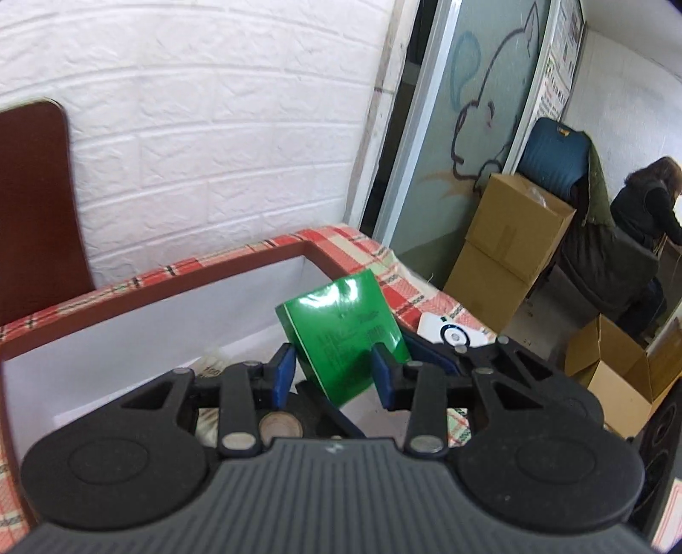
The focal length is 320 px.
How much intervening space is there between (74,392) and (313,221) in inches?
19.24

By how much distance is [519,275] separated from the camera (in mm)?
997

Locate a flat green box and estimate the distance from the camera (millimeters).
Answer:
(348, 333), 148 millimeters

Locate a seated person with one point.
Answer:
[648, 200]

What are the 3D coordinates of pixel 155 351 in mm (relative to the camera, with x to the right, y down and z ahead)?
(-147, 63, 232)

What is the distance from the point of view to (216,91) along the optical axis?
324 millimetres

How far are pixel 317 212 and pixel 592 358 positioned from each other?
3.159 ft

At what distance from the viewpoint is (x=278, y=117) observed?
16.12 inches

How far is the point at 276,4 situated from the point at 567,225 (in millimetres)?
1194

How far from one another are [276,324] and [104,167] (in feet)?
0.889

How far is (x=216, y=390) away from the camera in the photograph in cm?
8.7

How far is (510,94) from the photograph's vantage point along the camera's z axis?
0.840 m

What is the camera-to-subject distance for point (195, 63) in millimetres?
282

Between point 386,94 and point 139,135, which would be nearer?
point 139,135

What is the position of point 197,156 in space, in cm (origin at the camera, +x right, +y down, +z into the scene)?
(-17.0, -15.2, 36.0)

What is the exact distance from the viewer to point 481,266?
109.7 cm

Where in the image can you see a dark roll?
[277, 422]

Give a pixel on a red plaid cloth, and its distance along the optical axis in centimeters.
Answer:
[409,290], 43.5 centimeters

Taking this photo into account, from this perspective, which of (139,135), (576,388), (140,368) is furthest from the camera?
(139,135)

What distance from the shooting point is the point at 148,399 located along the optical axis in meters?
0.077

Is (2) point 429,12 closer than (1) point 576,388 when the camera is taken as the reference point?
No
